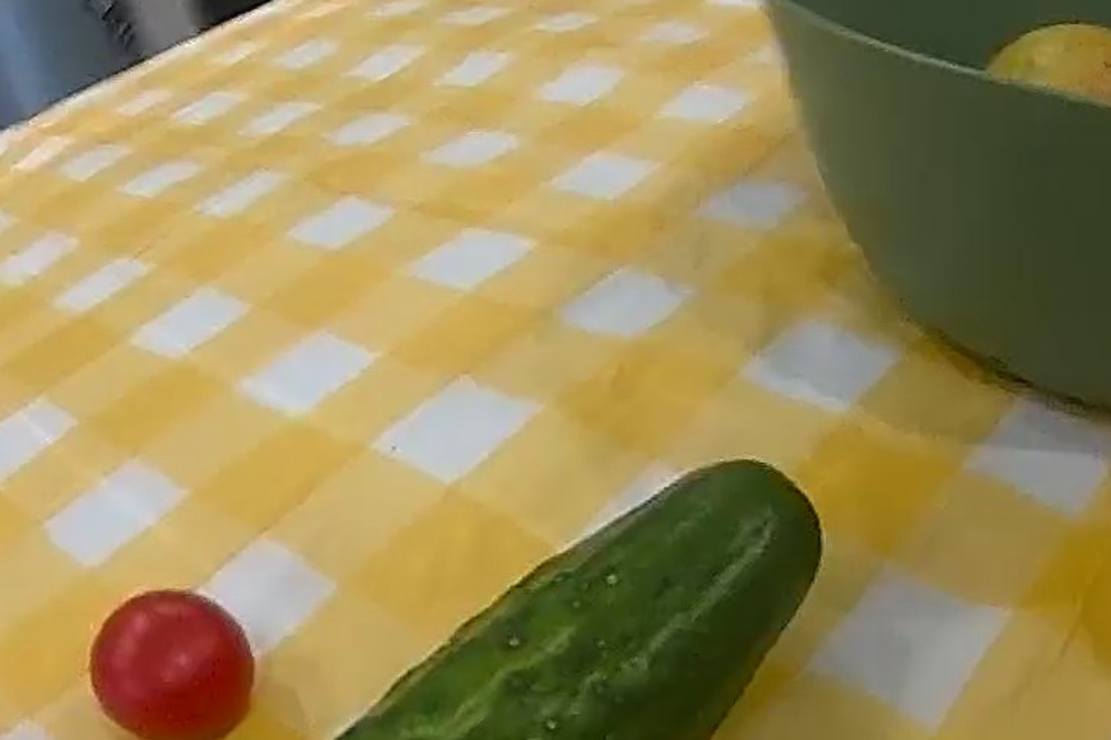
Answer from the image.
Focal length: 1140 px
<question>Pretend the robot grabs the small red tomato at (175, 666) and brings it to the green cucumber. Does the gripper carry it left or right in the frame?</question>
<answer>Right</answer>
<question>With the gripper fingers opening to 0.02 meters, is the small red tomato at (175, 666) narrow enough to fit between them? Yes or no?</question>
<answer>No</answer>
